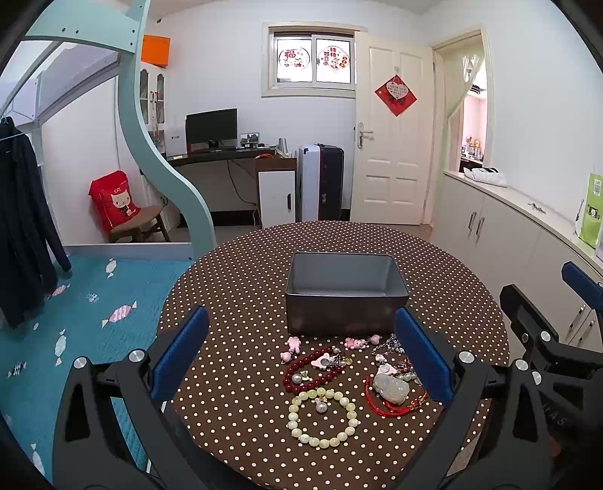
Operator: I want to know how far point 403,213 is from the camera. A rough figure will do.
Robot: 2.3m.
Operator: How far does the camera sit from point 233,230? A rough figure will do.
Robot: 2.2m.
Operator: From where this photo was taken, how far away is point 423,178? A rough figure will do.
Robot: 2.1m.
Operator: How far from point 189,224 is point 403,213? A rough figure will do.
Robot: 2.1m.
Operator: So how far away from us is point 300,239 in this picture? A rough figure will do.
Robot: 0.5m.
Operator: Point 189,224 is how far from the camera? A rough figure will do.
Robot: 0.8m.
